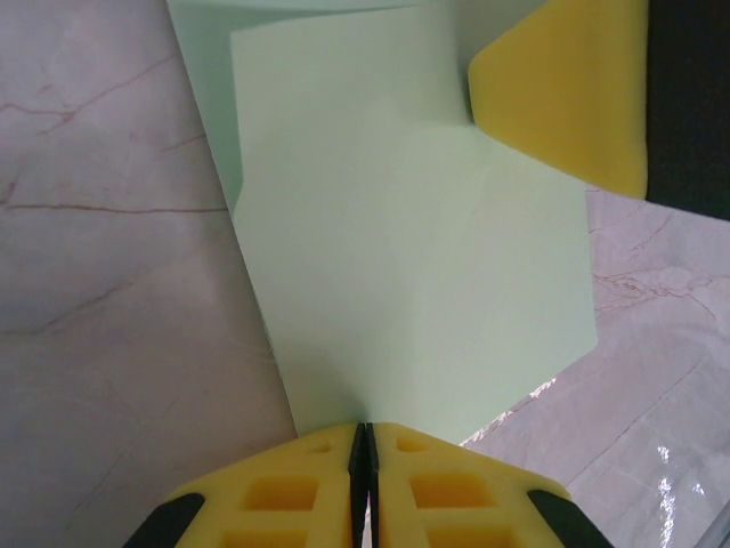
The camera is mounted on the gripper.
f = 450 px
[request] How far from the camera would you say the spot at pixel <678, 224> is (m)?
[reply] 0.15 metres.
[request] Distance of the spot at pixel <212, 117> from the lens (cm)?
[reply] 7 centimetres.
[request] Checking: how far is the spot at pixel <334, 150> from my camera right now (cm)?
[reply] 8 centimetres.
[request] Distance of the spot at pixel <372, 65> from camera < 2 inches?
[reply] No.
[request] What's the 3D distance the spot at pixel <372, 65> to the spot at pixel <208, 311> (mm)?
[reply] 53 millimetres.
